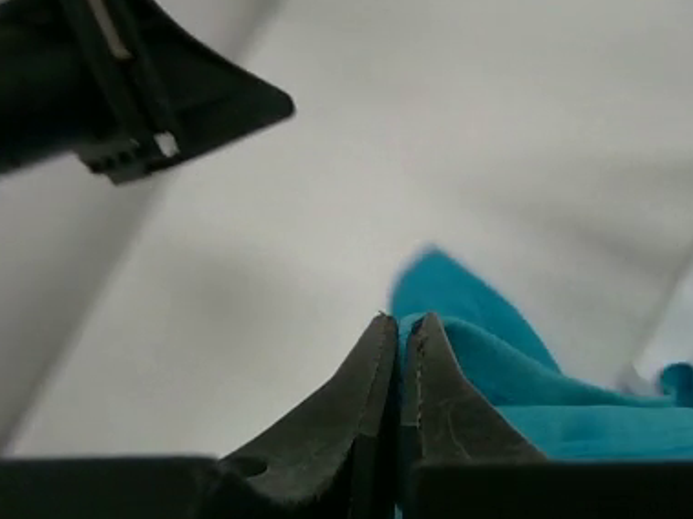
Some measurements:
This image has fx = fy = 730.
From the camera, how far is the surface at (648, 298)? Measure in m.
0.461
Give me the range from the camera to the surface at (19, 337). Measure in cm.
74.0
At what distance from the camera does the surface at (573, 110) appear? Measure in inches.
21.3
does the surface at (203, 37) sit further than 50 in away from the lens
No.
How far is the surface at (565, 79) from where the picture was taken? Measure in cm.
55.4
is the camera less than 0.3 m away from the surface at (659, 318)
No.
